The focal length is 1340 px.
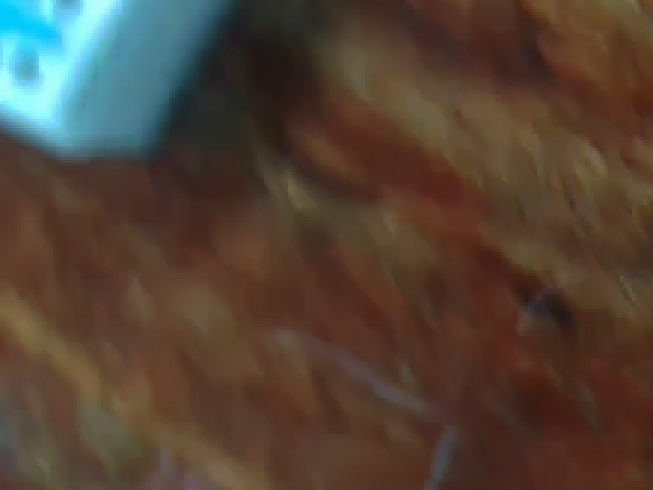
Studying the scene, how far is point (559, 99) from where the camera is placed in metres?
0.370

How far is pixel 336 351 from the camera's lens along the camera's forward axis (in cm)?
38.3

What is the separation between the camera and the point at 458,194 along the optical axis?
0.376m

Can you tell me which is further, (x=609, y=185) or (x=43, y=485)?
(x=43, y=485)

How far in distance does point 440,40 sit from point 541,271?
71 mm

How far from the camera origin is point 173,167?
15.38 inches

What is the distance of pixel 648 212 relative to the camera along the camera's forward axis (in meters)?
0.366

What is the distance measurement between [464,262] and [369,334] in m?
0.033

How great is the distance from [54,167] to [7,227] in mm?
21

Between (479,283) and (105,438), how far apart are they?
0.113 metres

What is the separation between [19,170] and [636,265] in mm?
176

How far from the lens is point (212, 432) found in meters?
0.390

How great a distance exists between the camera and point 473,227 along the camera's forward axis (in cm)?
37.5

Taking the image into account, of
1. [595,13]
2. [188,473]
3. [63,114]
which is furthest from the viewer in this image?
[188,473]

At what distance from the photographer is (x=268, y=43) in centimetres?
38.5

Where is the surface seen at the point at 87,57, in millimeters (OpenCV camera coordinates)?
(-57, -46, 338)

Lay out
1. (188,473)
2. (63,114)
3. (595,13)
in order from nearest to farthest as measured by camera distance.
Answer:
1. (63,114)
2. (595,13)
3. (188,473)

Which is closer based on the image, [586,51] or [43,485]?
[586,51]

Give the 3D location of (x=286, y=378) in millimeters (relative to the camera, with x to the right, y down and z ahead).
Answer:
(-11, 37, 386)

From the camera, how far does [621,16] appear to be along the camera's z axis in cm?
36.6

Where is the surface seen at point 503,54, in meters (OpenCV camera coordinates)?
(0.049, -0.053, 0.372)

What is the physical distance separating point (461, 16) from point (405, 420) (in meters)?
0.114
